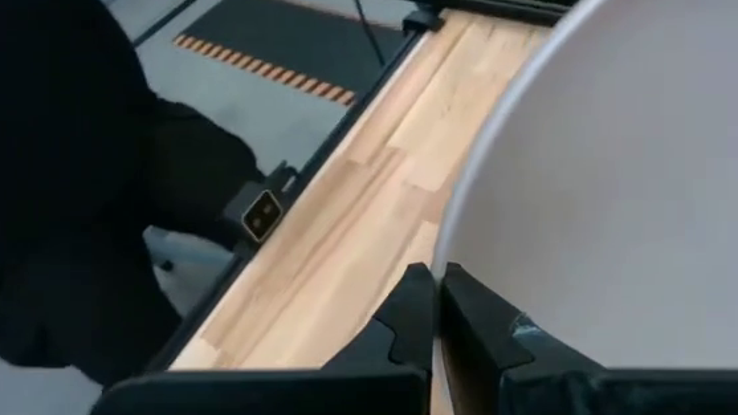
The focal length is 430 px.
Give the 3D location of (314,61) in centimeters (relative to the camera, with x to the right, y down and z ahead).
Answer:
(-23.8, -64.4, 190.0)

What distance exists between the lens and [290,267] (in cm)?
43.3

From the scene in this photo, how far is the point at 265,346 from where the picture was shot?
0.391m

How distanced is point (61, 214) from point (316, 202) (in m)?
0.454

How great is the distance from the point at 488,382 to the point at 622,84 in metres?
0.082

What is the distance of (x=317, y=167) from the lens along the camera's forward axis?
1.645 feet

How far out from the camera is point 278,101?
179.5cm

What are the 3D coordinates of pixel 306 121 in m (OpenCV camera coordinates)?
(-0.243, -0.339, 1.695)

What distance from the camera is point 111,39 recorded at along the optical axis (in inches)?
27.50

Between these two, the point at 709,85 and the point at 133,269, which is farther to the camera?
the point at 133,269

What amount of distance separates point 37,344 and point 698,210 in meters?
0.846

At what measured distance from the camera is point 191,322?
1.374 ft

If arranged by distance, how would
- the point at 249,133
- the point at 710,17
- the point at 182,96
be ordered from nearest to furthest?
the point at 710,17, the point at 249,133, the point at 182,96

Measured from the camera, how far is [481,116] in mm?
500

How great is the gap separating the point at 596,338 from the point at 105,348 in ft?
2.428

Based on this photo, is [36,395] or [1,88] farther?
[36,395]

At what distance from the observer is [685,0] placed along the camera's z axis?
94 mm

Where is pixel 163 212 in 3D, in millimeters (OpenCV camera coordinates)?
(-357, 9, 759)

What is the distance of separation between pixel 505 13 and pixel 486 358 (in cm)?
62.7

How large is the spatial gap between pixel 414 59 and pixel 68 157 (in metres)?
0.529

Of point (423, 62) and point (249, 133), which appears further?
point (249, 133)

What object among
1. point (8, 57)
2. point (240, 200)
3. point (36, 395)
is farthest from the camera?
point (36, 395)

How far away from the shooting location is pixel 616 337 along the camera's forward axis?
0.125m
